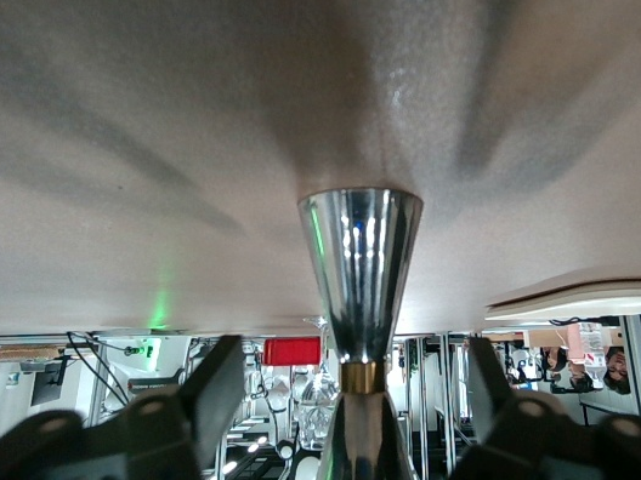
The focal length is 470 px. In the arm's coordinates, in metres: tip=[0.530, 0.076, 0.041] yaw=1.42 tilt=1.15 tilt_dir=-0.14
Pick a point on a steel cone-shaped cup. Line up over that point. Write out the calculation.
Steel cone-shaped cup: at (359, 263)
Spot straight below the gripper: (350, 229)
Offset right in the picture: about 0.006 m
Offset up in the picture: about 0.041 m, ignoring height (the point only appears below the landing spot because of the viewpoint)
Picture right, in the arm's axes = (cos(yaw), sin(yaw)) = (cos(1.42), sin(1.42)) = (0.150, 0.989)
Picture up, in the arm's axes = (-sin(yaw), cos(yaw)) = (-0.989, 0.150)
Move = offset right * picture right + offset up * picture up = 0.006 * (0.150, 0.989) + 0.041 * (-0.989, 0.150) = (-0.040, 0.012) m
Target = tip + move = (0.530, 0.076) + (-0.040, 0.012) = (0.490, 0.088) m
Distance to move = sqrt((-0.040)^2 + 0.012^2) = 0.042 m
Lined up before the move (within 0.02 m)? 0.042 >= 0.02, so no
